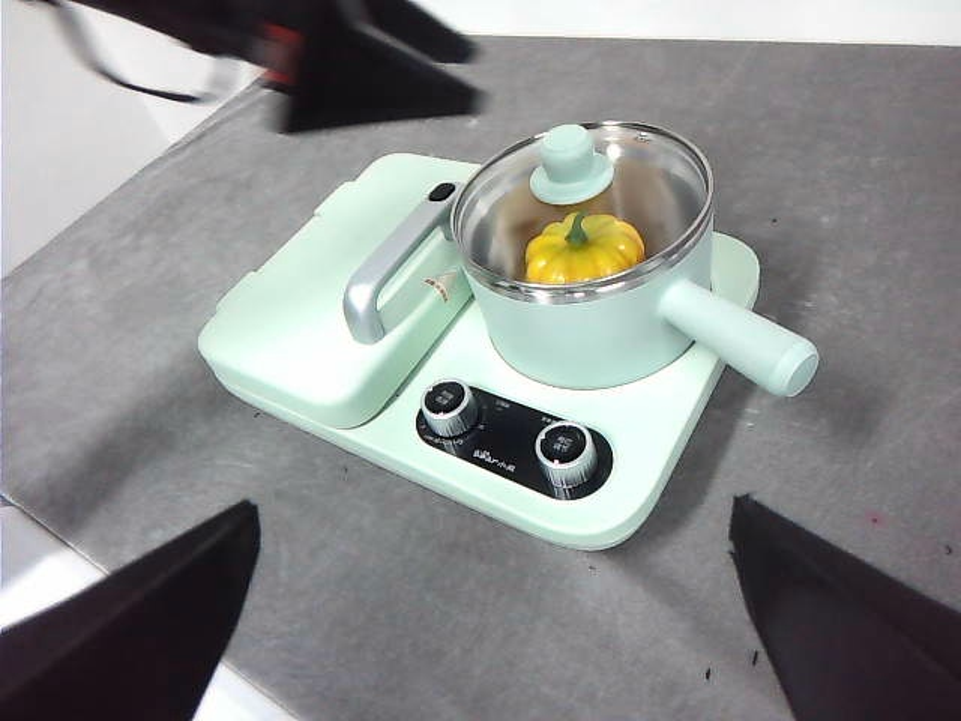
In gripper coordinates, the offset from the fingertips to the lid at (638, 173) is 9.2 cm right, 2.6 cm up and 33.9 cm forward.
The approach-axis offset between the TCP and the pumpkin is 33.0 cm.
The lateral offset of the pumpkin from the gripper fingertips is 6.0 cm right.
